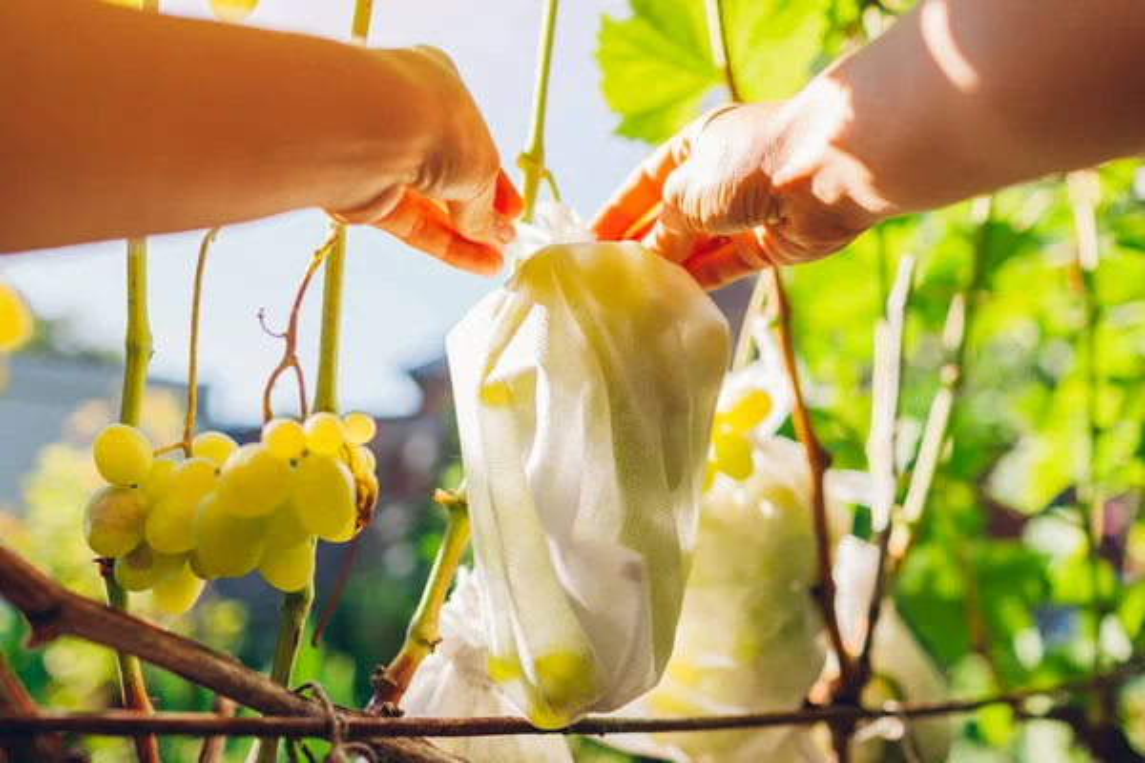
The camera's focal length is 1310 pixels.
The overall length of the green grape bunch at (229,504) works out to 14.8 centimeters.
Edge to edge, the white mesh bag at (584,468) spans 12.7 centimeters.
